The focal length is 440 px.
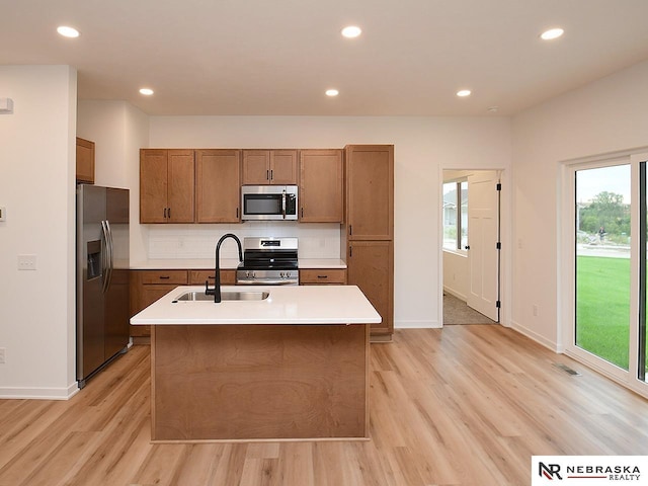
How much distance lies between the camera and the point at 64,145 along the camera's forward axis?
11.3 ft

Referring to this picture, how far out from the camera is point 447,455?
8.38 ft

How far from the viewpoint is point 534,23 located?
110 inches

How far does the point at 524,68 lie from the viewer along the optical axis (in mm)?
3637

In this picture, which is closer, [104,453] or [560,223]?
[104,453]

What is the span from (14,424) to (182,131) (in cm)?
353

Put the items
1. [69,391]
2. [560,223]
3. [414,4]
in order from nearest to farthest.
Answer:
[414,4]
[69,391]
[560,223]

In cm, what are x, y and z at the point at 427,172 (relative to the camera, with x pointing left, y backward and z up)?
(-129, -545, 87)

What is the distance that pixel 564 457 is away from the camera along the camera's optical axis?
8.25 ft

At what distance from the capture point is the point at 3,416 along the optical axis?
10.1 ft

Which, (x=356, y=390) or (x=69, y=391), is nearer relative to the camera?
(x=356, y=390)

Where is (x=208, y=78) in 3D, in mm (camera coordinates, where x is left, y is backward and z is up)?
(1029, -3889, 1461)

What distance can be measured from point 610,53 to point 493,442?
2.93m

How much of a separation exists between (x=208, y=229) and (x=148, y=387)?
7.31 feet

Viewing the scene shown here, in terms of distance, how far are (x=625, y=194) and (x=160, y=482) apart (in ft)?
13.3

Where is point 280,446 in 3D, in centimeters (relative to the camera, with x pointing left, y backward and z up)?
(26, -266, -123)

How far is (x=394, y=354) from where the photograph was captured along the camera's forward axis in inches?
175

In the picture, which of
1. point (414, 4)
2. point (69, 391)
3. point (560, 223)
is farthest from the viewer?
point (560, 223)

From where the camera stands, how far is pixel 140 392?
349 centimetres

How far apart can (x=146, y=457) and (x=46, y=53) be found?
9.64 feet

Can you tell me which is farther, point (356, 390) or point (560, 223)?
point (560, 223)

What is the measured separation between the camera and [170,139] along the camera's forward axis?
5328 millimetres

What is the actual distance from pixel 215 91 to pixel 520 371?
3900 millimetres
